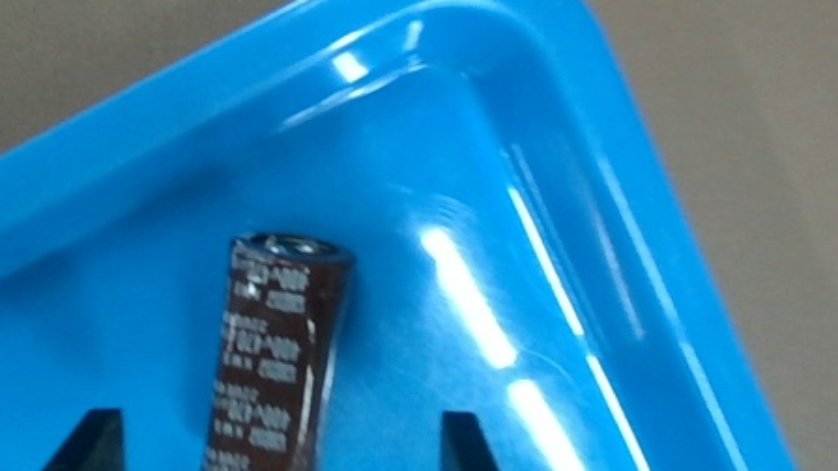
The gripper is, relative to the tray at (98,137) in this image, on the right.
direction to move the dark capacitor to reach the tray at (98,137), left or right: left
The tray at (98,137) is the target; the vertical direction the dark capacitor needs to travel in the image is up.
